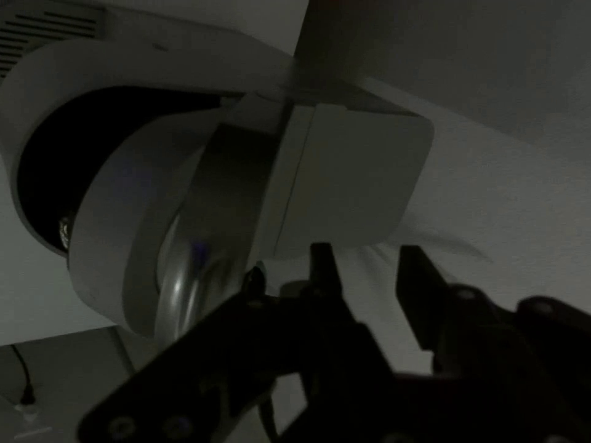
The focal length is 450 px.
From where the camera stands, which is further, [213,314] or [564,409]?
[213,314]

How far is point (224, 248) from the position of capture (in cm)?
15.9

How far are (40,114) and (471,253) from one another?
572 mm

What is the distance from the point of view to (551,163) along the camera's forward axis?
1.801 ft

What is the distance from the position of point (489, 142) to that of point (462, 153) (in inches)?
1.69

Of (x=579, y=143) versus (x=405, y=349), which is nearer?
(x=579, y=143)

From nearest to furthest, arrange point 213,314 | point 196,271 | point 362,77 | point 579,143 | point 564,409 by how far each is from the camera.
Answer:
point 564,409, point 213,314, point 196,271, point 579,143, point 362,77

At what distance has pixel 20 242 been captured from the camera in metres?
0.527

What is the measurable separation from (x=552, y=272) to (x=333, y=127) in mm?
408

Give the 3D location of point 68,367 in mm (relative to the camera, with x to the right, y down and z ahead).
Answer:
(-539, 346, 1065)

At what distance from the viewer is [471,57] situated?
24.90 inches

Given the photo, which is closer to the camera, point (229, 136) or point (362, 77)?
point (229, 136)

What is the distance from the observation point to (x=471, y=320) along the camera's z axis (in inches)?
4.32

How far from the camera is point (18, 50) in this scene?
404 mm

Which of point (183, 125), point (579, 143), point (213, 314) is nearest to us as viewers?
point (213, 314)

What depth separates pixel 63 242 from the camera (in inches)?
8.37

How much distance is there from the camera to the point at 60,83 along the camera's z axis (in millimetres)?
215

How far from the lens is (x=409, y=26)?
0.717 m

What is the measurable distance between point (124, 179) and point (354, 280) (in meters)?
0.628

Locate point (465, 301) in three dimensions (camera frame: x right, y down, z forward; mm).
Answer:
(46, 22, 124)

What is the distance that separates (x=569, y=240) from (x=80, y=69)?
0.538 meters

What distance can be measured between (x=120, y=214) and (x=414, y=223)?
589 millimetres

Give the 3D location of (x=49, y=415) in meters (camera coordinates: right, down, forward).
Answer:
(-0.540, 0.426, 0.987)
